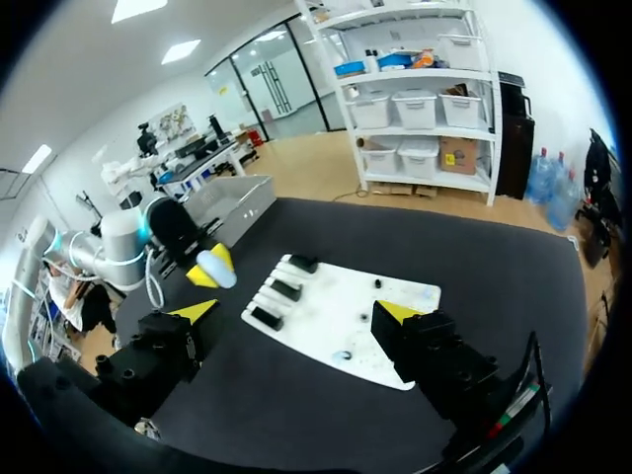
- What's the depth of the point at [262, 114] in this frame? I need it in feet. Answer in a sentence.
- Seen from the camera, the point at [262, 114] lies at a depth of 12.5 feet.
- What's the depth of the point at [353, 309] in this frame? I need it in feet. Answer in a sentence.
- Seen from the camera, the point at [353, 309] lies at a depth of 0.9 feet.
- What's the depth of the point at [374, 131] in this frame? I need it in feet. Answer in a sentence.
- Seen from the camera, the point at [374, 131] lies at a depth of 4.4 feet.
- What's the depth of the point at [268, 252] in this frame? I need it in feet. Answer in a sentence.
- Seen from the camera, the point at [268, 252] lies at a depth of 1.5 feet.
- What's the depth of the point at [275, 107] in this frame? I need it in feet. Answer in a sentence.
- Seen from the camera, the point at [275, 107] lies at a depth of 11.8 feet.
